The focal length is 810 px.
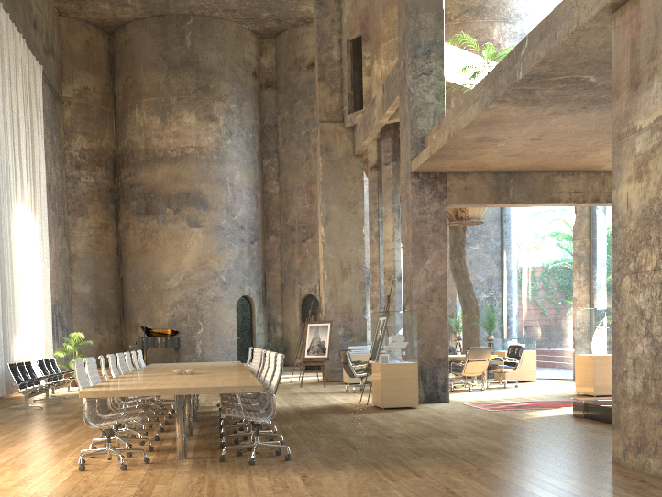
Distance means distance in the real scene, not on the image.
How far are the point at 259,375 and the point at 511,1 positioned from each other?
10656 millimetres

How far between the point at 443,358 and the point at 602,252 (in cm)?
1900

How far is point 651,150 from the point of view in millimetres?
6640

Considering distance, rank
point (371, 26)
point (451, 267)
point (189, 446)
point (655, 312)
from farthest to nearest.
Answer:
point (451, 267) → point (371, 26) → point (189, 446) → point (655, 312)

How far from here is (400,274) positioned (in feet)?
65.7

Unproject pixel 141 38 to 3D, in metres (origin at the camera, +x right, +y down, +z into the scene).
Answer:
(-6.14, -6.69, 27.44)

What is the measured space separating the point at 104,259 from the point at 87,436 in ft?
59.4

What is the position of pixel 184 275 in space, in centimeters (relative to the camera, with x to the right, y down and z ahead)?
(-478, 88, 2642)

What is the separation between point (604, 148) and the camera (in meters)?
12.5

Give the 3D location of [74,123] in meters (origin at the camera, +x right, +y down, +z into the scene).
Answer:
(-8.29, -3.98, 26.88)

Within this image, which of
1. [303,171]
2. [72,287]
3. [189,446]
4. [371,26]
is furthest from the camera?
[303,171]

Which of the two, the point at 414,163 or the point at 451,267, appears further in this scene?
the point at 451,267

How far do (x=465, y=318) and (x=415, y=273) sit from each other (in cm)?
821

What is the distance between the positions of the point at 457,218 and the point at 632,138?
38.3ft

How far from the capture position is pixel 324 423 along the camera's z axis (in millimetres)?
10714

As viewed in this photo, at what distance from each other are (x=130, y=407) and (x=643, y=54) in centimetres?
609

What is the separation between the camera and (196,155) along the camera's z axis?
88.2 feet

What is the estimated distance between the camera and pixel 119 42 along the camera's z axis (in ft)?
92.1

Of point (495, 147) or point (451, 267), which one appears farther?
point (451, 267)

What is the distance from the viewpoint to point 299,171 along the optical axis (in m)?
28.2

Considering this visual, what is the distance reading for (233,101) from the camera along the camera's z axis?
91.1 ft

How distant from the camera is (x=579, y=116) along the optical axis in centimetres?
1070

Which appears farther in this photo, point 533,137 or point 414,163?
point 414,163
